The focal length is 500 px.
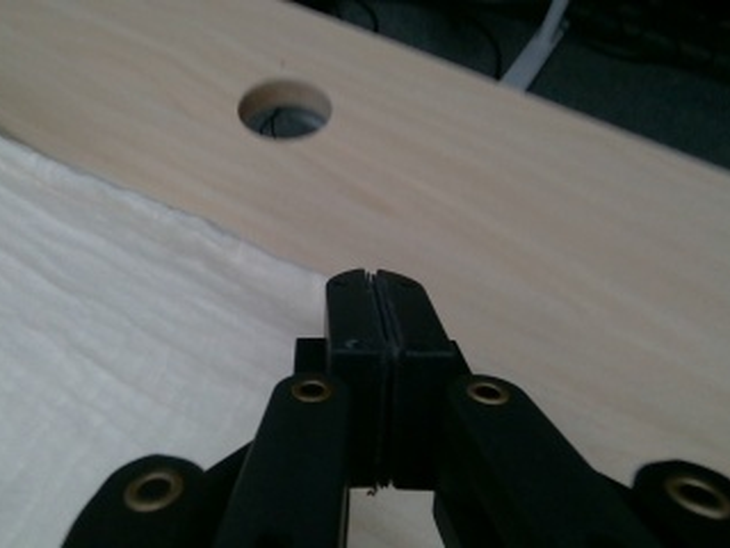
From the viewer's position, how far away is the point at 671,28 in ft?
4.929

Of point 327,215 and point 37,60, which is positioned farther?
point 37,60

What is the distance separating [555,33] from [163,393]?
5.259ft

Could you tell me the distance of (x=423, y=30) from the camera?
1.516m

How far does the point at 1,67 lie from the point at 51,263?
148 mm

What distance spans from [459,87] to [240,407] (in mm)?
211

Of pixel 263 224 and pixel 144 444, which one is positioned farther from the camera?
pixel 263 224

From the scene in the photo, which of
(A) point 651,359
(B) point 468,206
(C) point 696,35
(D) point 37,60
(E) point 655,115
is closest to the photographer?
(A) point 651,359

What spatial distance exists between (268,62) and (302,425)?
0.871 ft

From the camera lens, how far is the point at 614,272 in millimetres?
224

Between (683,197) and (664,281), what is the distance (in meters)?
0.055

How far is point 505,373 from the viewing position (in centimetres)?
19.4

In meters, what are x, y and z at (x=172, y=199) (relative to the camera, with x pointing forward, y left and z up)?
(0.224, 0.090, 0.035)

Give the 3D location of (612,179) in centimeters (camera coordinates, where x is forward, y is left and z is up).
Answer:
(25.4, -12.1, 4.7)

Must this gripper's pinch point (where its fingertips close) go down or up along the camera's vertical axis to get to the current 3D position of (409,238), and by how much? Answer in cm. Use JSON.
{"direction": "up", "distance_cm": 2.2}

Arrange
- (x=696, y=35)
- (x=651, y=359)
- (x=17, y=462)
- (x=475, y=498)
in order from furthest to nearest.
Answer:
(x=696, y=35) > (x=651, y=359) > (x=17, y=462) > (x=475, y=498)

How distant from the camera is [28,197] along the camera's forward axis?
21.7 centimetres

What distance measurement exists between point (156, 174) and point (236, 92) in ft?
0.228

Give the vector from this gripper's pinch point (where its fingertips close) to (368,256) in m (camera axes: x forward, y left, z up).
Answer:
(0.104, -0.002, 0.014)

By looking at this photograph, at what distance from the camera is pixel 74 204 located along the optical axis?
0.217 m

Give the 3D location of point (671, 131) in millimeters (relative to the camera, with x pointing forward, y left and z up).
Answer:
(1315, -769, 360)

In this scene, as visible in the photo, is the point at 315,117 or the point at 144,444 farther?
the point at 315,117

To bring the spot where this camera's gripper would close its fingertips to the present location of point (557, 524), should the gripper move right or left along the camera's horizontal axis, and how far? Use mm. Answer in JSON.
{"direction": "right", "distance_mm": 20}

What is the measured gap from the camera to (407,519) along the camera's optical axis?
6.41 inches

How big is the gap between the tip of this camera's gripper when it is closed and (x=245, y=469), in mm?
61

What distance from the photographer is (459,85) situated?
28.4 centimetres

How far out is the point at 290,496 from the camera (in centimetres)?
5.2
